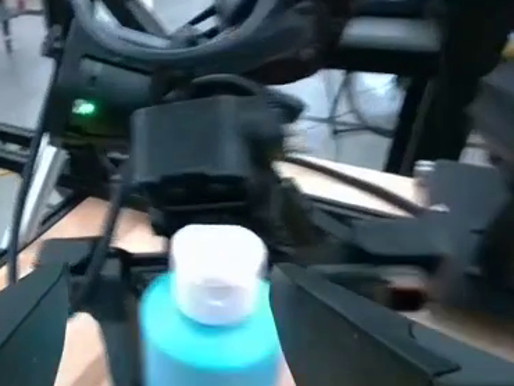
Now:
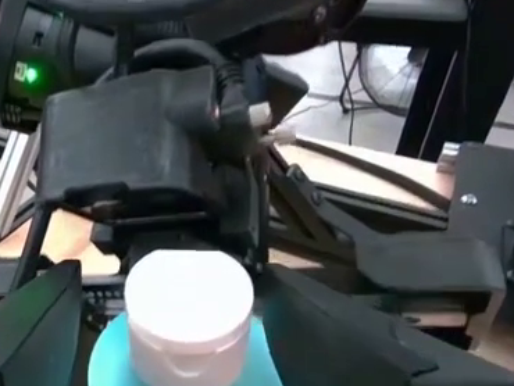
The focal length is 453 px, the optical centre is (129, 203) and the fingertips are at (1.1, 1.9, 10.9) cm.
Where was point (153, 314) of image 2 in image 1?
[198, 262]
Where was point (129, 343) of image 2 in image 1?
[176, 285]
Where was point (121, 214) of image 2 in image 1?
[178, 202]
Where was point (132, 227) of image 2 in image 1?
[184, 212]
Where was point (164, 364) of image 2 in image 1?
[200, 296]
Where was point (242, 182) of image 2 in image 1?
[267, 182]
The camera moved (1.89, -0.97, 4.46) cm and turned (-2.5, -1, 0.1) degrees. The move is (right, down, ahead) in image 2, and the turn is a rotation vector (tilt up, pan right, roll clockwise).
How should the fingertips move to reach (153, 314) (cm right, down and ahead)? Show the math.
Match in image 1: (198, 262)
Lens distortion: small
Corrected for the turn = (198, 262) rotated by (2.5, 1, -0.1) degrees = (206, 242)
Parallax in y = 242 - 314 = -72 px
Pixels from centre = 242 - 203 = 39 px
Depth = (focal length * move down - pixels from centre * move ahead) / parallax = (453 * (-0.97) - 39 * 4.46) / (-72) = (-439.41 - 173.94) / (-72) = -613.35 / (-72) = 8.5 cm
Right of the camera = (x - centre x) * depth / focal length = (153 - 129) * 8.5 / 453 = 0.5 cm
Down from the camera = (y - centre y) * depth / focal length = (314 - 203) * 8.5 / 453 = 2.1 cm
Offset = (right, down, depth) - fingertips = (0.5, 2.1, 8.5) - (1.1, 1.9, 10.9) = (-0.6, 0.2, -2.4) cm
Is that point where the fingertips would close? yes
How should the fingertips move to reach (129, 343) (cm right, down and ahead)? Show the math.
Match in image 1: (176, 285)
Lens distortion: small
Corrected for the turn = (176, 285) rotated by (2.5, 1, -0.1) degrees = (184, 265)
Parallax in y = 265 - 343 = -78 px
Pixels from centre = 265 - 203 = 62 px
Depth = (focal length * move down - pixels from centre * move ahead) / parallax = (453 * (-0.97) - 62 * 4.46) / (-78) = (-439.41 - 276.52) / (-78) = -715.93 / (-78) = 9.2 cm
Right of the camera = (x - centre x) * depth / focal length = (129 - 129) * 9.2 / 453 = 0.0 cm
Down from the camera = (y - centre y) * depth / focal length = (343 - 203) * 9.2 / 453 = 2.8 cm
Offset = (right, down, depth) - fingertips = (0.0, 2.8, 9.2) - (1.1, 1.9, 10.9) = (-1.1, 0.9, -1.7) cm
Is that point where the fingertips would close? yes
